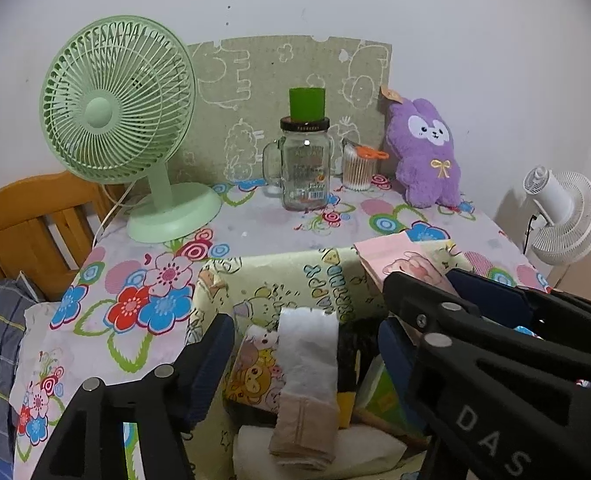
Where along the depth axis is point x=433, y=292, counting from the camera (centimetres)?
9.4 cm.
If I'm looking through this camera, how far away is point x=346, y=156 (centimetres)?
I'd say 45.9 cm.
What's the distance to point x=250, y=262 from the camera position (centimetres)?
The depth is 17.6 cm.
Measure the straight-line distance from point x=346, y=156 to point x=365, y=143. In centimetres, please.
It comes to 8.6 cm.
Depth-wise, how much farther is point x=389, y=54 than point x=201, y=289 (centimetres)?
Depth difference is 24.4 cm.
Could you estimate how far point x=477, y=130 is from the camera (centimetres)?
50.0 cm, roughly.
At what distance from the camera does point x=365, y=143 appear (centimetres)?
I'd say 50.9 cm.
